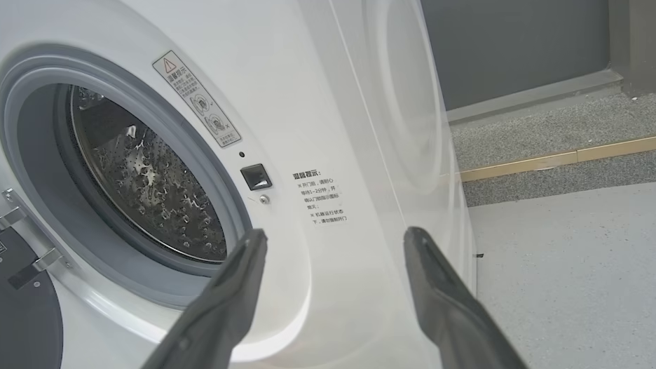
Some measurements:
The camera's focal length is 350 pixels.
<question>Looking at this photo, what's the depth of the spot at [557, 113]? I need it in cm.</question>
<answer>94.3 centimetres</answer>
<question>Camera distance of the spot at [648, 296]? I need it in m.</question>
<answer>0.553 metres</answer>
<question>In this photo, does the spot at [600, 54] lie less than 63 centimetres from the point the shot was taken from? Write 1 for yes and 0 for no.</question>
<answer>0</answer>
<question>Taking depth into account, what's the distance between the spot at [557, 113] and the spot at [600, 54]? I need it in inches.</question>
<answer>8.1 inches</answer>
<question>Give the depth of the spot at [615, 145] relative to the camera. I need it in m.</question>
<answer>0.761 metres</answer>
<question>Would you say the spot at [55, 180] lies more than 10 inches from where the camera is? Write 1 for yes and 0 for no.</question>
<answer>1</answer>
